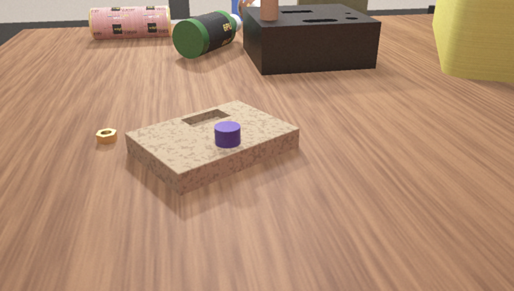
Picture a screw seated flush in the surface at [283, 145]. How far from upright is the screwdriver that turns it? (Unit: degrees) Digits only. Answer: 90
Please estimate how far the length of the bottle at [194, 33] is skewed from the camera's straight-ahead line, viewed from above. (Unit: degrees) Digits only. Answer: 27
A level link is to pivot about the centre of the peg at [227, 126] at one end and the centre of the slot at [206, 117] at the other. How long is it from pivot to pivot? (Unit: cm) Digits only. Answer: 6
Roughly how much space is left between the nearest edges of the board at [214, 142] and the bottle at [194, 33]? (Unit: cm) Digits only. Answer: 21
